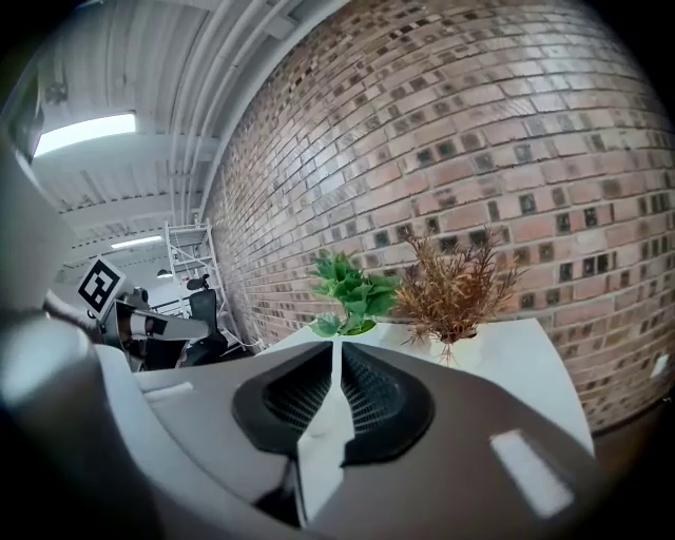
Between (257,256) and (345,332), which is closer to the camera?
(345,332)

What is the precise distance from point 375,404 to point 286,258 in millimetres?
810

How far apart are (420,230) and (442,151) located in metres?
0.22

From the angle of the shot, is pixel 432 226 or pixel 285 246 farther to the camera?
pixel 285 246

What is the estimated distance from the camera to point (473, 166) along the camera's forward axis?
0.28m

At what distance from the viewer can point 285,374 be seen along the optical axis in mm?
63

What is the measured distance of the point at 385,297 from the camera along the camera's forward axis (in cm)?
36.1

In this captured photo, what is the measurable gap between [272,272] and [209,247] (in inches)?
91.17

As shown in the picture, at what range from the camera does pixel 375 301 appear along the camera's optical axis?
1.210 ft

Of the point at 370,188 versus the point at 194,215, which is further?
the point at 194,215

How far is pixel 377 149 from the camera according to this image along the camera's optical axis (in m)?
0.41

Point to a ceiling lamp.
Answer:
(83, 132)

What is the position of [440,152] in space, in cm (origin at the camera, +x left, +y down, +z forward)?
(-26.0, -29.1, 31.7)

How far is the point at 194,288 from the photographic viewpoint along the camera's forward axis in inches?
53.72

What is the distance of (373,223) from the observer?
0.48m

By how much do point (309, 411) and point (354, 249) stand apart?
49.7 centimetres

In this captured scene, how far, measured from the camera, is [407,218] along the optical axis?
41.6 cm

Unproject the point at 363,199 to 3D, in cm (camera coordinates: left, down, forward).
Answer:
(-7.8, -21.0, 48.5)
